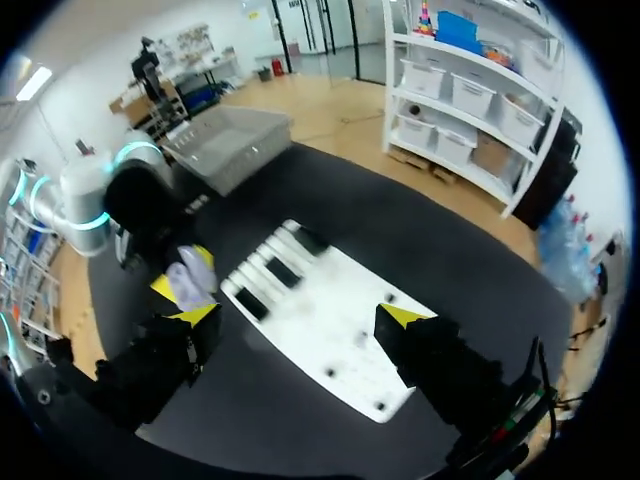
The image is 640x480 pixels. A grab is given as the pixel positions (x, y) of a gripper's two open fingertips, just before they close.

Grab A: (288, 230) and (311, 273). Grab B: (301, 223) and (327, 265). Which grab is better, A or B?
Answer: B

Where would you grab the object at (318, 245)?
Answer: [[300, 257], [320, 233]]

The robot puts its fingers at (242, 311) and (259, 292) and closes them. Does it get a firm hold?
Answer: Yes

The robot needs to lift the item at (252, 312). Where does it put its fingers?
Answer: [[243, 316], [265, 294]]

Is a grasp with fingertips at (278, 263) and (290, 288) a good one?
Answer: No

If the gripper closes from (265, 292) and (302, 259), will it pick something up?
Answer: Yes

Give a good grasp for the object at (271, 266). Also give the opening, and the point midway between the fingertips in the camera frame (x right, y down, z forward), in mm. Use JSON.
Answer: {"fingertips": [[274, 286], [294, 264]], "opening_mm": 43, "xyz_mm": [-32, 58, 287]}

